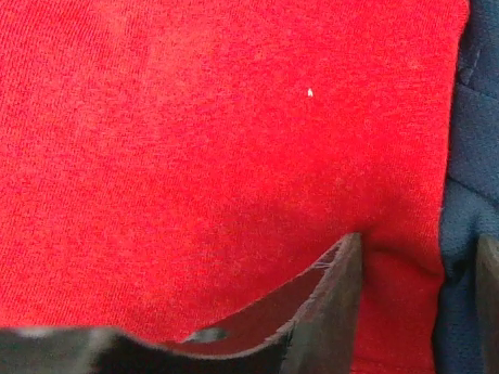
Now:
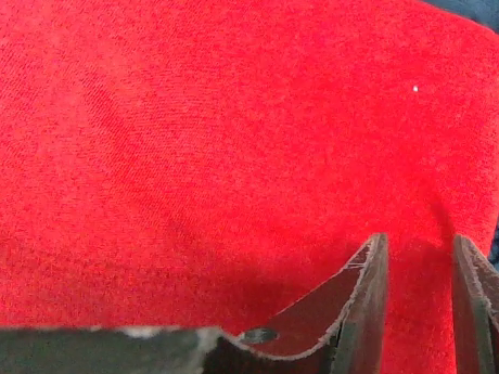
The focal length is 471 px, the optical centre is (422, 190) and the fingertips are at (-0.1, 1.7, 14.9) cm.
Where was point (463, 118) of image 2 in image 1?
[375, 130]
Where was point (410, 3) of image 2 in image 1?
out of view
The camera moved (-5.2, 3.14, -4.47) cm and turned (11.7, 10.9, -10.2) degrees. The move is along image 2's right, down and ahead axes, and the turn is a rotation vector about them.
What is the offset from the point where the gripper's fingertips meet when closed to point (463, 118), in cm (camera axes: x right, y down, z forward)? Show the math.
Match in image 1: (375, 130)
Lens distortion: small
Corrected for the turn = (375, 130) rotated by (-11.7, -10.9, 10.2) degrees = (286, 210)
Parallax in x = 286 - 463 = -177 px
Pixels from centre = 286 - 422 = -136 px
Depth = (focal length * move right - pixels from centre * move ahead) / parallax = (471 * (-5.2) - (-136) * (-4.47)) / (-177) = (-2449.2 - 607.92) / (-177) = -3057.12 / (-177) = 17.3 cm
Right of the camera = (x - centre x) * depth / focal length = (463 - 422) * 17.3 / 471 = 1.5 cm
Down from the camera = (y - centre y) * depth / focal length = (118 - 190) * 17.3 / 471 = -2.6 cm
From the fingertips = (right, down, depth) - fingertips = (1.5, -2.6, 17.3) - (-0.1, 1.7, 14.9) = (1.6, -4.3, 2.4) cm
Between the fingers? no
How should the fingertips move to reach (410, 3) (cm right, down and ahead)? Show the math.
Match in image 1: out of view, so can't triangulate
Estimated depth: about 18.1 cm
Right of the camera = (x - centre x) * depth / focal length = (410 - 422) * 18.1 / 471 = -0.5 cm
Down from the camera = (y - centre y) * depth / focal length = (3 - 190) * 18.1 / 471 = -7.2 cm
From the fingertips = (right, down, depth) - fingertips = (-0.5, -7.2, 18.1) - (-0.1, 1.7, 14.9) = (-0.4, -8.9, 3.2) cm
Between the fingers? no
